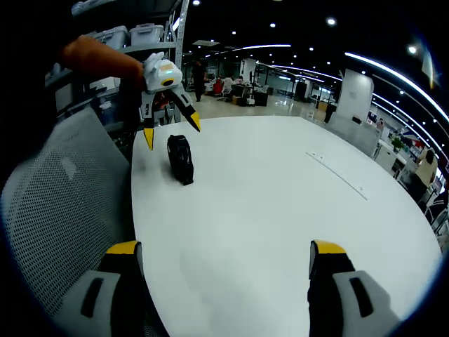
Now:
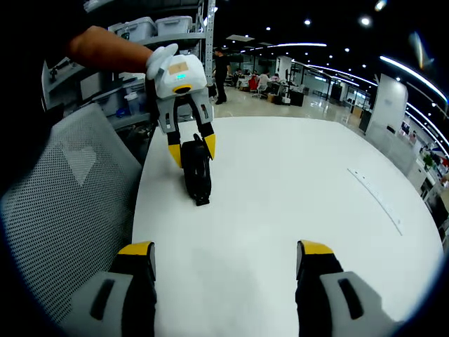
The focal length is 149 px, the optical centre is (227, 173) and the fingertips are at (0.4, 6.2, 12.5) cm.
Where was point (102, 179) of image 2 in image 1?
[94, 179]
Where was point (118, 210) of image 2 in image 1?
[109, 210]
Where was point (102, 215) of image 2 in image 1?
[95, 214]
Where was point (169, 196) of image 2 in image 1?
[156, 192]
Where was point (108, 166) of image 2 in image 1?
[99, 166]
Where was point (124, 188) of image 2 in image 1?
[114, 188]
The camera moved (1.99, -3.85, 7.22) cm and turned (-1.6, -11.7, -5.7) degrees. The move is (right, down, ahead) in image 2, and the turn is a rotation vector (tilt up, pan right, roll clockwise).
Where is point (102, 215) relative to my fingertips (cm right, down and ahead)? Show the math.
Match in image 1: (95, 214)
Lens distortion: too large to triangulate
Estimated depth ≈ 17.1 cm
Right of the camera ≈ -20.2 cm
Down from the camera ≈ 6.7 cm
Offset = (right, down, depth) − fingertips = (-20.2, 6.7, 17.1) − (0.4, 6.2, 12.5) = (-20.6, 0.5, 4.6) cm
Between the fingers? no
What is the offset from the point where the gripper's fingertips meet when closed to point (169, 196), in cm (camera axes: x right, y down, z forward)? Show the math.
Match in image 1: (156, 192)
Lens distortion: too large to triangulate
Estimated depth ≈ 26.3 cm
Right of the camera ≈ -10.9 cm
Down from the camera ≈ 4.3 cm
Offset = (right, down, depth) − fingertips = (-10.9, 4.3, 26.3) − (0.4, 6.2, 12.5) = (-11.3, -1.9, 13.8) cm
Between the fingers? no
